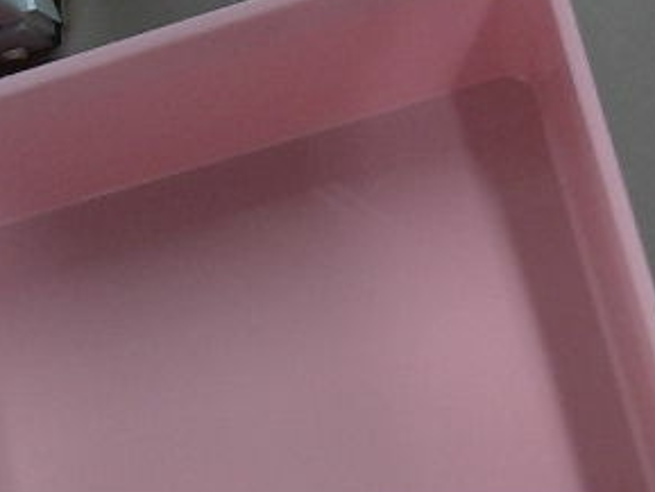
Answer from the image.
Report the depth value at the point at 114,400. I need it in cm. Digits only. 35.6
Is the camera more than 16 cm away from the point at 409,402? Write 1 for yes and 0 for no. 1
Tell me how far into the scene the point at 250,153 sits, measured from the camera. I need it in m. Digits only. 0.352
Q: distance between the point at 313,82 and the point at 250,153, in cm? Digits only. 5.6
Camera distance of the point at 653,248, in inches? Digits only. 12.6
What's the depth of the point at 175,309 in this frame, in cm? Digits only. 35.4
